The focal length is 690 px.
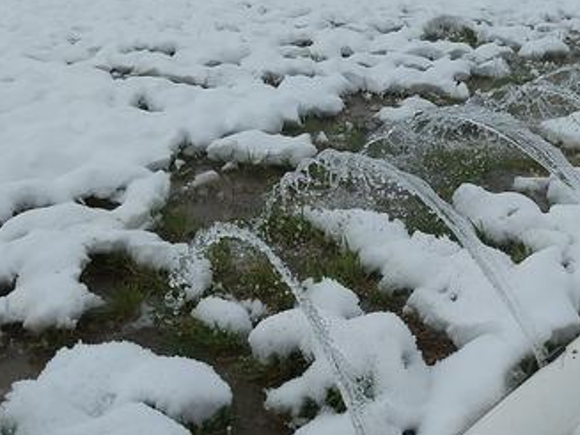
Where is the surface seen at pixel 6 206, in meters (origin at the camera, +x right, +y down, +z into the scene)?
(-1.50, -0.06, 3.92)

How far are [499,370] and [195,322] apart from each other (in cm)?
130

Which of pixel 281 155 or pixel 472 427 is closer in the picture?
pixel 472 427

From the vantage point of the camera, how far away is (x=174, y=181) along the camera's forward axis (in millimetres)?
4340

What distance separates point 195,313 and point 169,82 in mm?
3190

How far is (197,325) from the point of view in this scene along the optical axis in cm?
299

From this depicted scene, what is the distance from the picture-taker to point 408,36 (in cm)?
737

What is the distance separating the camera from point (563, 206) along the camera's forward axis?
3.53 m

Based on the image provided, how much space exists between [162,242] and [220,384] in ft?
3.58

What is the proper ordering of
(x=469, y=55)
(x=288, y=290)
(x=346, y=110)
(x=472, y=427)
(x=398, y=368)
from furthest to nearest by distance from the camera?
(x=469, y=55)
(x=346, y=110)
(x=288, y=290)
(x=398, y=368)
(x=472, y=427)

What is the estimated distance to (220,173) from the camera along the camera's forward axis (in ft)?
14.5

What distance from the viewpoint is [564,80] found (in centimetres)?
560

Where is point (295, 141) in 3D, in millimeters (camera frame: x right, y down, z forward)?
(43, -506, 4574)

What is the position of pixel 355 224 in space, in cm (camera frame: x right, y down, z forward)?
(34, 4, 354)

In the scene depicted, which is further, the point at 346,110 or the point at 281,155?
the point at 346,110

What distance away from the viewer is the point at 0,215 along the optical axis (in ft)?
12.7

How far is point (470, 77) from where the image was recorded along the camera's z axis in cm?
621

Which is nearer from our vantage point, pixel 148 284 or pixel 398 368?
pixel 398 368

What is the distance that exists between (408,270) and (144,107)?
3065 millimetres

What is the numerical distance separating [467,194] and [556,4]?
21.6ft

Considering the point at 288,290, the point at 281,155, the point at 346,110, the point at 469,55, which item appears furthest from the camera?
the point at 469,55

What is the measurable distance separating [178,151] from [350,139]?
116 centimetres

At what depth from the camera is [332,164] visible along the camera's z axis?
419 cm
